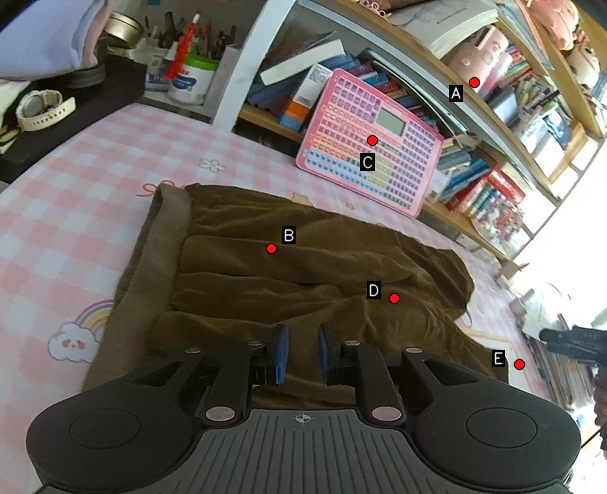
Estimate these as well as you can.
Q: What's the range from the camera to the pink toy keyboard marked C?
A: 20.3 inches
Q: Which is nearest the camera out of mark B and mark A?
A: mark B
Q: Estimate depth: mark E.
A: 16.5 inches
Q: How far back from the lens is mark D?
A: 10.7 inches
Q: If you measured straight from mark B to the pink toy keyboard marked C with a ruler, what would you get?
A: 15.3 inches
